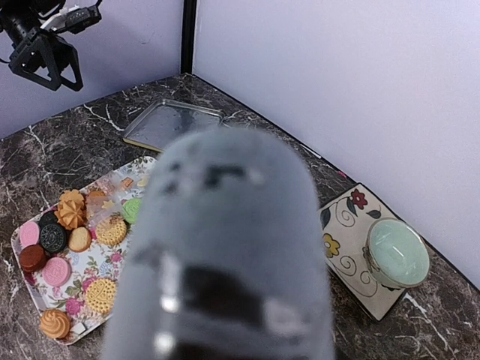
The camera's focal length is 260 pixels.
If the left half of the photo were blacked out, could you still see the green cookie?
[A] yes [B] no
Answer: B
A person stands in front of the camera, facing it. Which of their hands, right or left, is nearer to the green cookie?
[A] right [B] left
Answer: A
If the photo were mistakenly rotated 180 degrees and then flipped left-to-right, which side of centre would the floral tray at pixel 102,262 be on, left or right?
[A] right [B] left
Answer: B
